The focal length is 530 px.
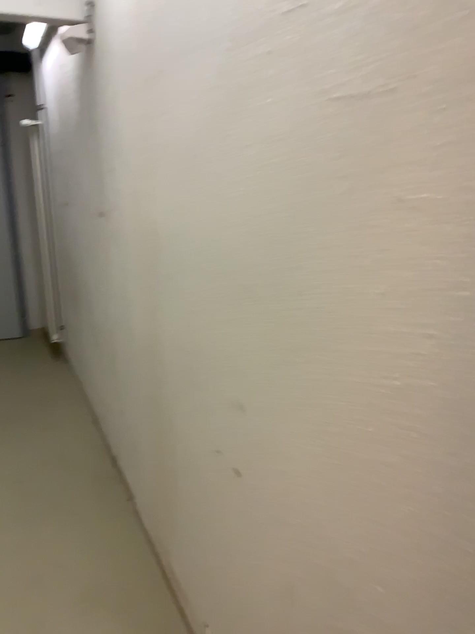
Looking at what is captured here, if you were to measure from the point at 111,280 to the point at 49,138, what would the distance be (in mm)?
1637

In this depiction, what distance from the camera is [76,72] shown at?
2.61 metres

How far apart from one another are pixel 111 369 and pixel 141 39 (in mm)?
1489

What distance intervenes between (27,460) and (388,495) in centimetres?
260

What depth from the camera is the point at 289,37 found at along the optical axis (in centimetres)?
87

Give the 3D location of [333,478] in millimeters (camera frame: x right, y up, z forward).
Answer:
(163, -281, 879)

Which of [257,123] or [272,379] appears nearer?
[257,123]

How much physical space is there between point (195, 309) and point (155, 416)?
0.64m

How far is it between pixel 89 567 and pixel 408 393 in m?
1.86

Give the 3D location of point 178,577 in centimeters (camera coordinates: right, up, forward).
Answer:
(-20, -94, 185)

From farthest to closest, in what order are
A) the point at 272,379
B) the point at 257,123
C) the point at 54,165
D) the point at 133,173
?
1. the point at 54,165
2. the point at 133,173
3. the point at 272,379
4. the point at 257,123

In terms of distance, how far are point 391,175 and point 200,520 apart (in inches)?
48.5

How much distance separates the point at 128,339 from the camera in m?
2.13

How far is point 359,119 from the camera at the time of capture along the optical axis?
2.38 ft

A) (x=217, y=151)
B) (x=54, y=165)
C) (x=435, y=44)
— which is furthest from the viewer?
(x=54, y=165)

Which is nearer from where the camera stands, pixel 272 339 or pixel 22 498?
pixel 272 339

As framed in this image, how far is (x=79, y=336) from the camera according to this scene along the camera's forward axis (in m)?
3.57

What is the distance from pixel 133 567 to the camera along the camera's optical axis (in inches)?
82.4

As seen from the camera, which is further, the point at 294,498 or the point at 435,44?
the point at 294,498

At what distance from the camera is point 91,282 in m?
2.84

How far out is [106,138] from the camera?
2.12 meters

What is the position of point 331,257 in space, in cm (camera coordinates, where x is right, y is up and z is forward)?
(15, 8, 82)

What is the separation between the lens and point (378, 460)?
76cm
